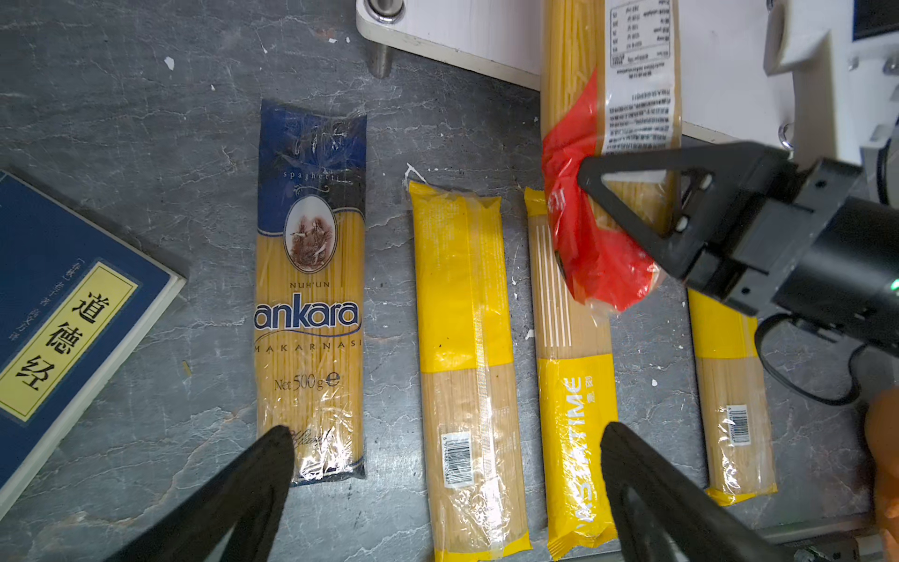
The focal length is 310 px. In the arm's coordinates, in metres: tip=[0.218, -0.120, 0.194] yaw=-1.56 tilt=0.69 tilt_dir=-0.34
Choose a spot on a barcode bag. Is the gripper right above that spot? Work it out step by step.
Barcode bag: at (469, 403)
Spot straight below the gripper: (386, 370)
Offset right in the image ~ 0.067 m
Offset up in the image ~ -0.024 m
Image right, in the arm's axes = (cos(yaw), sin(yaw)) = (cos(-1.56), sin(-1.56)) = (0.011, -1.000)
Image up, in the arm's axes = (-sin(yaw), cos(yaw)) = (1.000, 0.011)
Move = offset right * image right + offset up * image up = 0.067 * (0.011, -1.000) + (-0.024) * (1.000, 0.011) = (-0.023, -0.067) m
Goal = tip + move = (0.218, -0.120) + (-0.023, -0.067) = (0.195, -0.187) m
Distance to move = sqrt((-0.023)**2 + (-0.067)**2) = 0.071 m
Lined up (within 0.02 m)? 0.071 >= 0.02, so no
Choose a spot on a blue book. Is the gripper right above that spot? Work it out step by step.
Blue book: at (85, 293)
Spot straight below the gripper: (386, 370)
Offset right in the image ~ -0.199 m
Offset up in the image ~ 0.055 m
Image right, in the arm's axes = (cos(yaw), sin(yaw)) = (cos(-1.56), sin(-1.56)) = (0.011, -1.000)
Image up, in the arm's axes = (-sin(yaw), cos(yaw)) = (1.000, 0.011)
Move = offset right * image right + offset up * image up = -0.199 * (0.011, -1.000) + 0.055 * (1.000, 0.011) = (0.053, 0.200) m
Goal = tip + move = (0.218, -0.120) + (0.053, 0.200) = (0.271, 0.080) m
Distance to move = sqrt(0.053**2 + 0.200**2) = 0.207 m
Lined up (within 0.02 m)? 0.207 >= 0.02, so no
